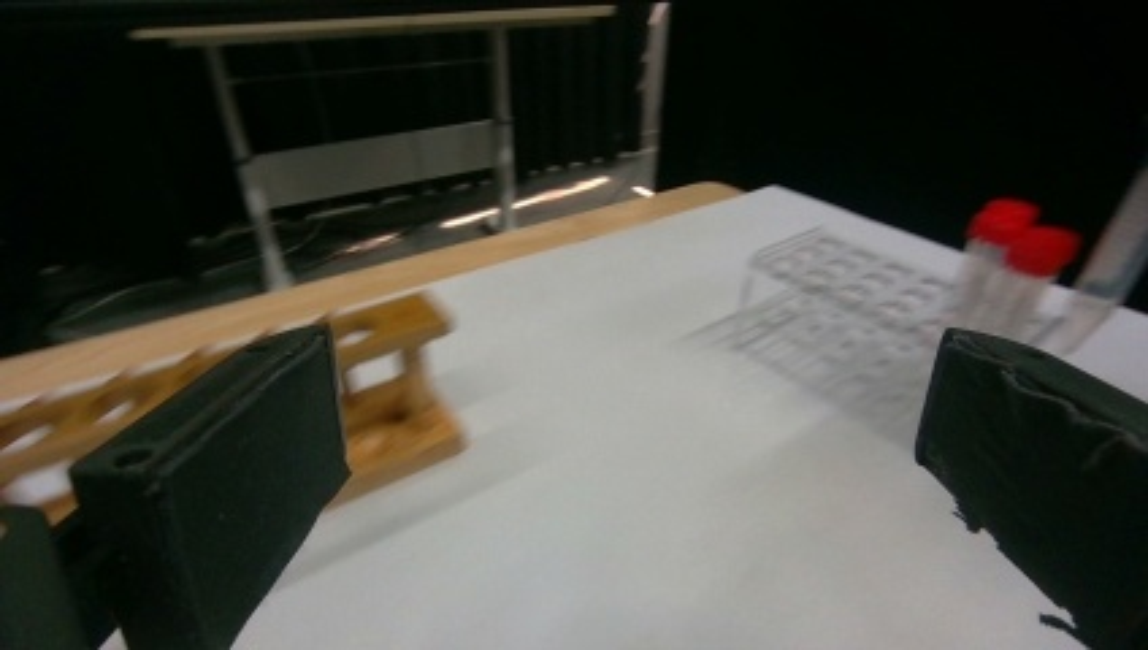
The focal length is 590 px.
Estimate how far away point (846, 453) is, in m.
0.328
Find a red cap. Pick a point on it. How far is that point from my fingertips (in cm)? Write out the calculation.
Where the fingertips would meet: at (624, 364), depth ≈ 11.4 cm
Red cap: at (1041, 250), depth ≈ 25.7 cm
Forward = object depth - fingertip depth = 25.7 - 11.4 = 14.3 cm
Right of the fingertips ≈ 19.6 cm
Down from the fingertips ≈ -4.1 cm
Total distance = sqrt(forward^2 + right^2 + down^2) = sqrt(14.3^2 + 19.6^2 + (-4.1)^2) = 24.6 cm
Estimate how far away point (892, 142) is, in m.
1.112
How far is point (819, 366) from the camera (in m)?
0.397
